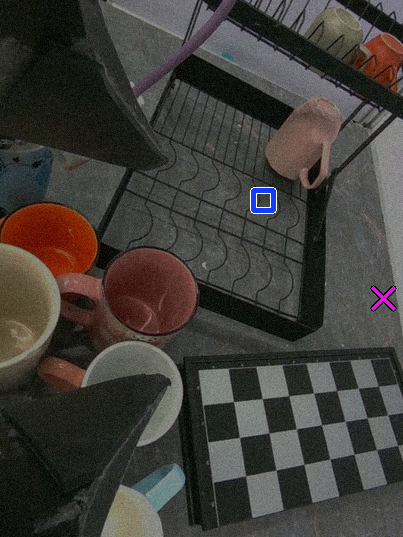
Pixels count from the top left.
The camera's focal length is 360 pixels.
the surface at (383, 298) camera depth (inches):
23.8
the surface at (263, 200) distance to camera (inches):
22.2
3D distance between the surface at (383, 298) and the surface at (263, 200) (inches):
10.3
